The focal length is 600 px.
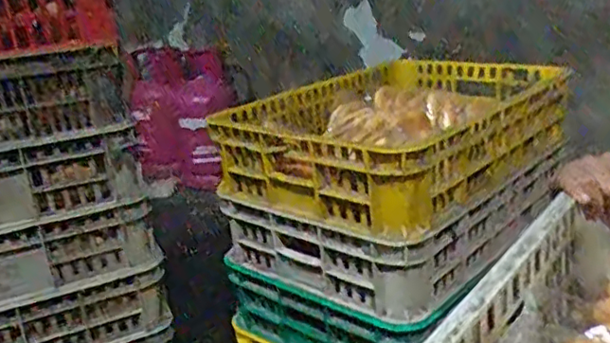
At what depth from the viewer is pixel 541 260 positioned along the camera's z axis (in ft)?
1.684

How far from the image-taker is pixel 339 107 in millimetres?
1243

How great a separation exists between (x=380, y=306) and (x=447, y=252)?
5.18 inches

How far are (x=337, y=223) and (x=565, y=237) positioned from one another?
39.4 cm

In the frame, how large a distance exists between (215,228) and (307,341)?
0.302 metres

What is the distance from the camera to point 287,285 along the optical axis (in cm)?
104.2

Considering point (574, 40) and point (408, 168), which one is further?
point (574, 40)

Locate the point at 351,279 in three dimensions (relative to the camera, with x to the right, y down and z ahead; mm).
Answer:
(71, 163, 916)

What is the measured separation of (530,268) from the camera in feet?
1.627

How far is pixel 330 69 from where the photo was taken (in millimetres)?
1248

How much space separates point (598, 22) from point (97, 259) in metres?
1.042

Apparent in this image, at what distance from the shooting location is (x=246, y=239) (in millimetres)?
1065

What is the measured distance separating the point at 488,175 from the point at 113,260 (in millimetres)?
680

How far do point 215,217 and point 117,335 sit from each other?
0.299 m

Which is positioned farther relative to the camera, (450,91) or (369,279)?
(450,91)

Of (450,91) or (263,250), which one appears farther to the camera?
(450,91)

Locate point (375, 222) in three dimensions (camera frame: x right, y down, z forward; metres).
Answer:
(0.101, 0.072, 0.860)

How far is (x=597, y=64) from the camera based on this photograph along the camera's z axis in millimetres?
1134

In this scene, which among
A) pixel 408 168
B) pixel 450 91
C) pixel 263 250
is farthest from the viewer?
pixel 450 91

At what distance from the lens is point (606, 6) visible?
43.09 inches

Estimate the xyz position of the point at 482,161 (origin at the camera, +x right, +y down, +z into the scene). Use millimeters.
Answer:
(271, -15, 923)

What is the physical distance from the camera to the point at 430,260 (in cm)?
86.6

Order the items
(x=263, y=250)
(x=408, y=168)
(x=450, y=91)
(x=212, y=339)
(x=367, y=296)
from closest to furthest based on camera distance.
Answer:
(x=408, y=168) < (x=367, y=296) < (x=263, y=250) < (x=212, y=339) < (x=450, y=91)
